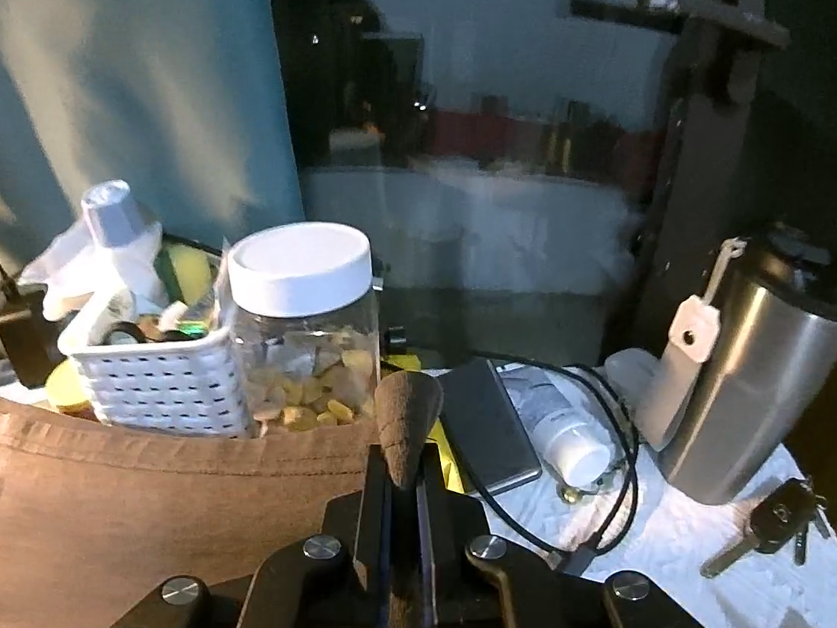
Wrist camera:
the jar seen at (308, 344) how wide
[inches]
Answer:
about 2.6 inches
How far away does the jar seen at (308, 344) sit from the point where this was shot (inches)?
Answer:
about 7.9 inches
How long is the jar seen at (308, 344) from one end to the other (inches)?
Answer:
about 3.8 inches
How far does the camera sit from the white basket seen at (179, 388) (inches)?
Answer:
about 8.1 inches
